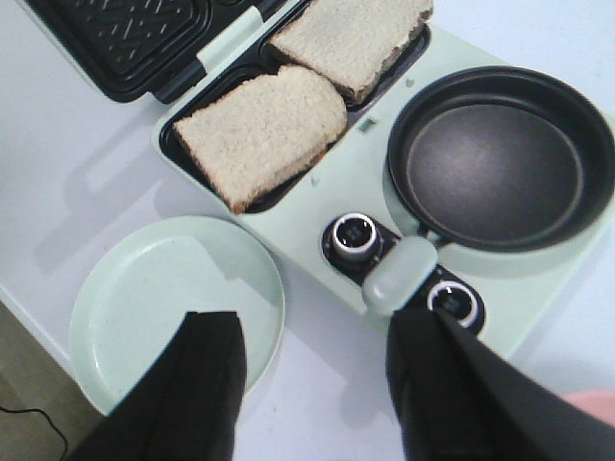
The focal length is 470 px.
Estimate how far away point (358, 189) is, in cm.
38.6
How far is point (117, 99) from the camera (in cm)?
40.6
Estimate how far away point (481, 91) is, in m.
0.40
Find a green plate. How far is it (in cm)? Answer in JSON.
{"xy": [178, 266], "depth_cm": 43.4}
